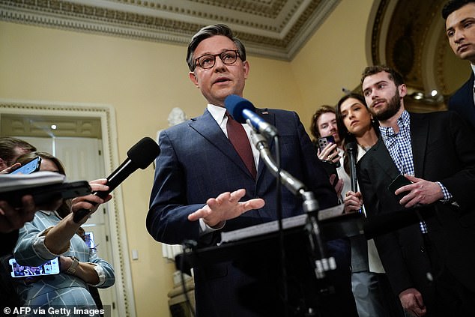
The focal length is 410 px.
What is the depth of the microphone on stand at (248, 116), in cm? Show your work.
Edge pixels: (226, 97), (274, 136)
Physical size ≈ 16.9 cm
Apparent size = √((274 - 226)² + (136 - 97)²) = 62 px
Depth = focal length · physical size / apparent size = 410 · 16.9 / 62 = 111.8 cm
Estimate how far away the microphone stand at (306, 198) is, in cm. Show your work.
Edge pixels: (254, 130), (323, 279)
Physical size ≈ 33.1 cm
Apparent size = √((323 - 254)² + (279 - 130)²) = 164 px
Depth = focal length · physical size / apparent size = 410 · 33.1 / 164 = 82.8 cm
